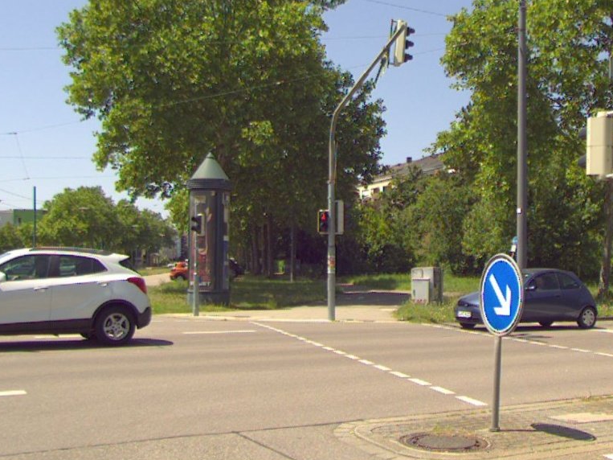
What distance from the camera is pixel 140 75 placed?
103ft

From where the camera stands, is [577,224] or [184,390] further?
[577,224]

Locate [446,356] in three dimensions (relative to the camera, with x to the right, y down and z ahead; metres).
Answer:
(1.94, 1.68, 10.86)

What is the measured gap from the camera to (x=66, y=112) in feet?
115

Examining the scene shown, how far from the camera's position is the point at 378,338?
1346 centimetres

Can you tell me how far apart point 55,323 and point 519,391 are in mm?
8328

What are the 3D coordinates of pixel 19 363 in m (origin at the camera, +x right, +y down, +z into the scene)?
(-3.68, 1.65, 10.27)

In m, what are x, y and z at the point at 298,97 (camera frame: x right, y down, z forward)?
(-0.30, -5.10, 32.07)

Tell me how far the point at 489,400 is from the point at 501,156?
19.9 meters

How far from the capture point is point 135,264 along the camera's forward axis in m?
14.1

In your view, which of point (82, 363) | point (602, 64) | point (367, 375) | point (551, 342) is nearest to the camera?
point (602, 64)

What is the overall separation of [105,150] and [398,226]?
82.3 feet

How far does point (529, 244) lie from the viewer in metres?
47.1

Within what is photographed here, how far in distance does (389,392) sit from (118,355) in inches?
184

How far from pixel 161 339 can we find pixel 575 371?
6.93 meters

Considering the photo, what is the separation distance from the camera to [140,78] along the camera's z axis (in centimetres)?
3139

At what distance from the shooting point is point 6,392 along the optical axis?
8126 millimetres

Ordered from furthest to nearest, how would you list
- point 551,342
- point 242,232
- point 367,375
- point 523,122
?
point 242,232 → point 523,122 → point 551,342 → point 367,375

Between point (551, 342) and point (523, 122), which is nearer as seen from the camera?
point (551, 342)

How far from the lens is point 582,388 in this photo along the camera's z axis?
802 centimetres

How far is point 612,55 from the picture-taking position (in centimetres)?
731

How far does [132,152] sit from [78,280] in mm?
26698

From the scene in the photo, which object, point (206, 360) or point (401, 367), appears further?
point (206, 360)
